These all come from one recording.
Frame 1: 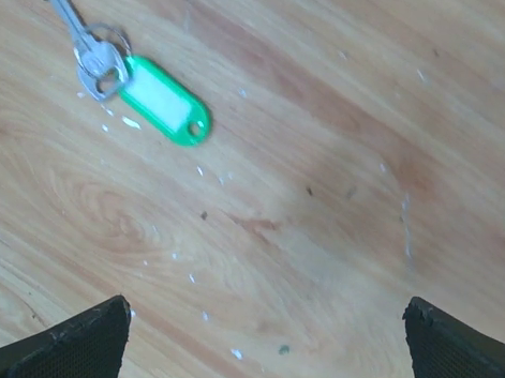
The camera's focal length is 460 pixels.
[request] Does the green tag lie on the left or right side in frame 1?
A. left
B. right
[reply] A. left
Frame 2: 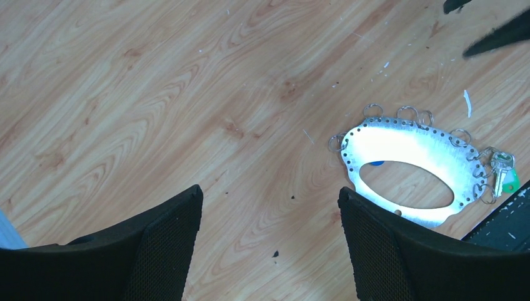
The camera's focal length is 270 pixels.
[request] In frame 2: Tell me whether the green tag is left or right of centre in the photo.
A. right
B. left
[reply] A. right
